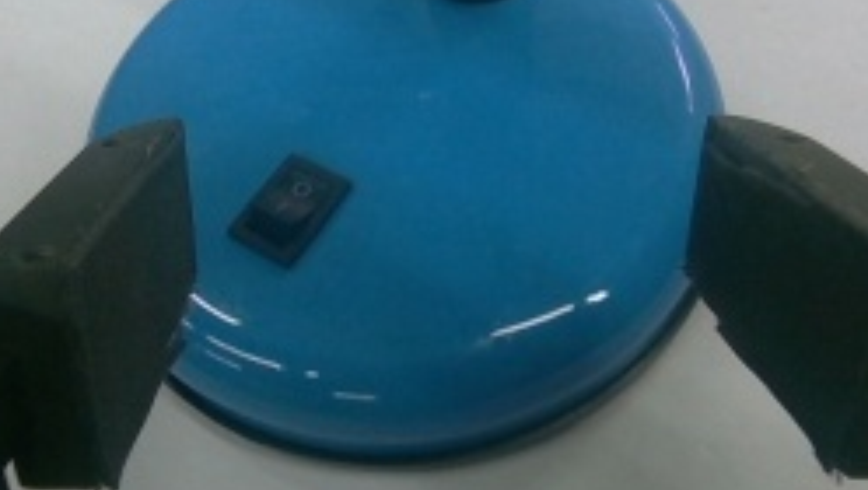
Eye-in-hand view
the small black switch depth value: 14 cm
the small black switch len: 2 cm
